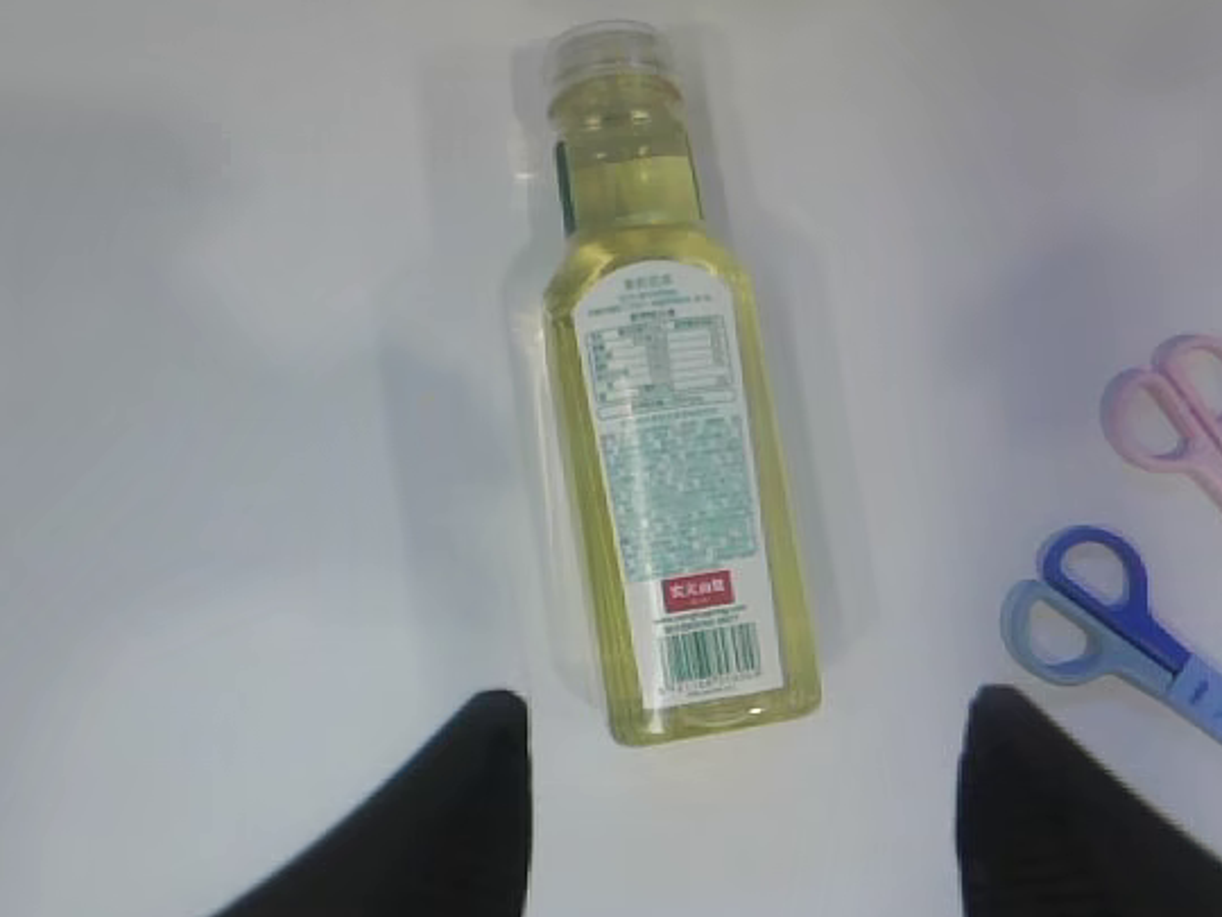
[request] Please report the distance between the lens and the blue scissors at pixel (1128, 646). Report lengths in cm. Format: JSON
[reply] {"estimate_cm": 35.3}
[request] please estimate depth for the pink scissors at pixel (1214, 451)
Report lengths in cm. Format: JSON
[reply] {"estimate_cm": 36.6}
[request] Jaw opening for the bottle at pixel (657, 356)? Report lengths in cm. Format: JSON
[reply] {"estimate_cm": 5.7}
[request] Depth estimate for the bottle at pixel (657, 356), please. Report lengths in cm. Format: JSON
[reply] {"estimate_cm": 29.5}
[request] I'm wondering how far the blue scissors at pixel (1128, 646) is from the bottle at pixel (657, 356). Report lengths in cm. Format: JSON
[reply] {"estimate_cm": 17.8}
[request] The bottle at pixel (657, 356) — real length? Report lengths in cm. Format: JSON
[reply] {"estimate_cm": 20.2}
